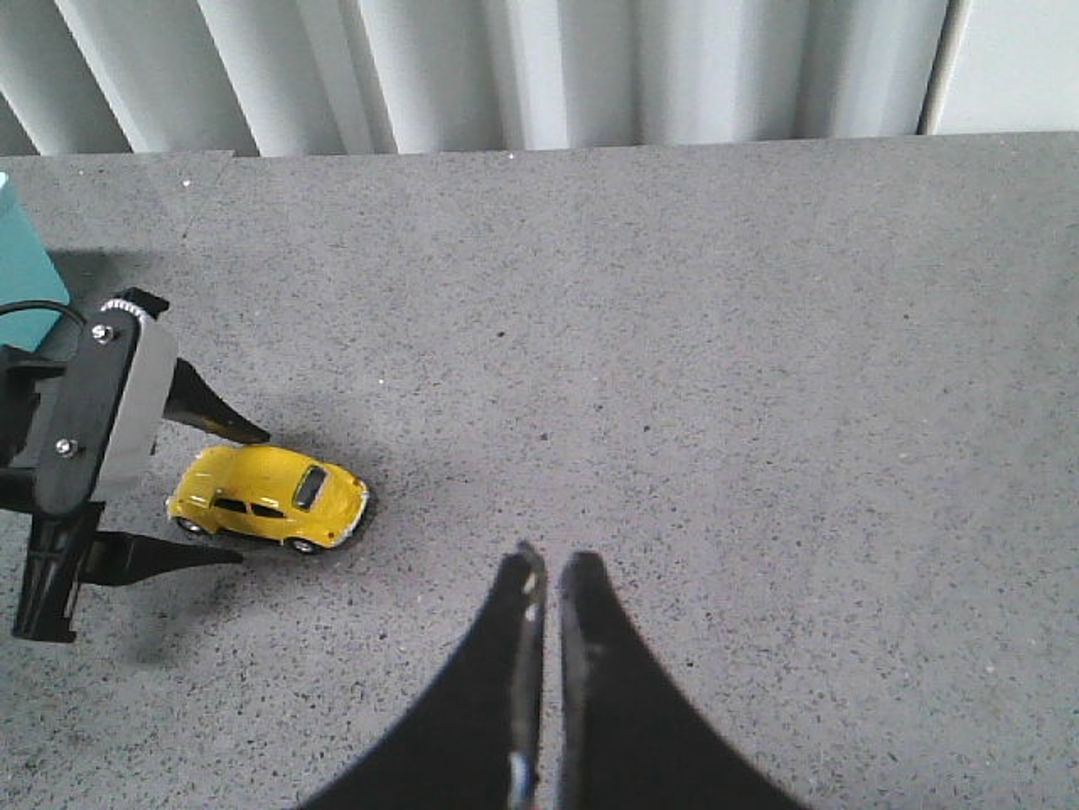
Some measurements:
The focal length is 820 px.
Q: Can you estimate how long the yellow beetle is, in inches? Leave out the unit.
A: 4
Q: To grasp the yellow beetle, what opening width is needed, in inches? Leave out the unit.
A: 2
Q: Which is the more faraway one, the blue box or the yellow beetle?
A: blue box
